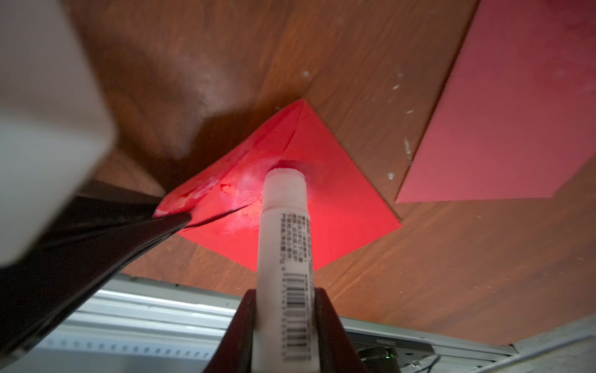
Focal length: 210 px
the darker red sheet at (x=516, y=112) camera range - 10.4 cm.
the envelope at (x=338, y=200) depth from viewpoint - 12.9 cm.
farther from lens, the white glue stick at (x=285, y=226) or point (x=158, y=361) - Point (x=158, y=361).
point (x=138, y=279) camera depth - 17.7 cm.
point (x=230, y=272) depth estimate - 16.6 cm.
